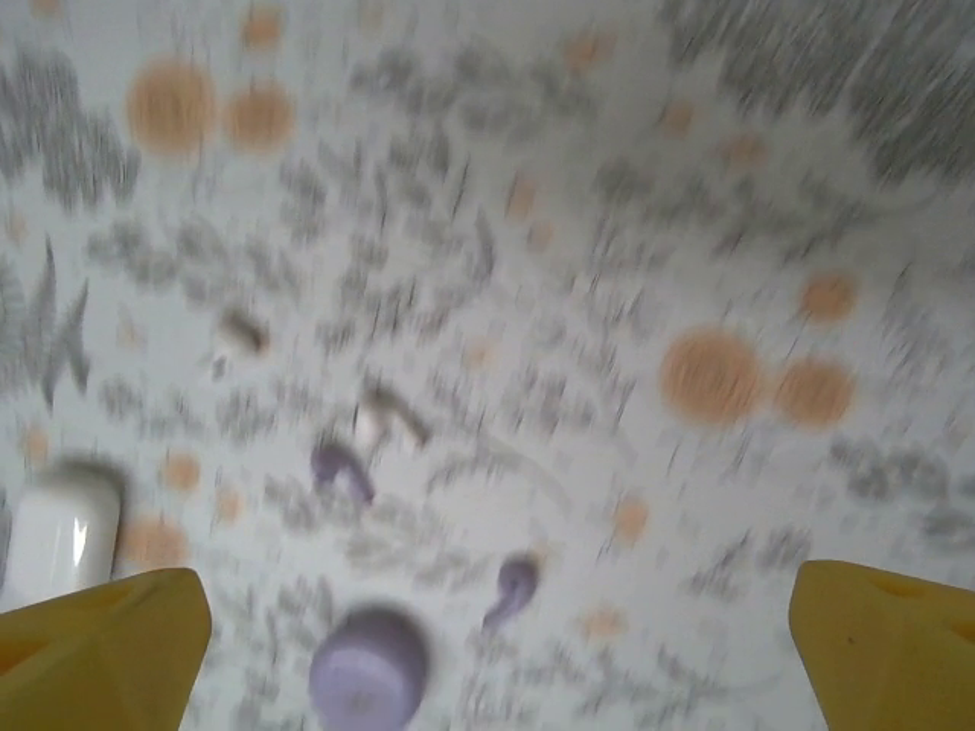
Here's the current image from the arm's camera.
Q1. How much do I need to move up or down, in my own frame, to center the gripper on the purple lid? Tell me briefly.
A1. 151 mm down relative to the gripper axis.

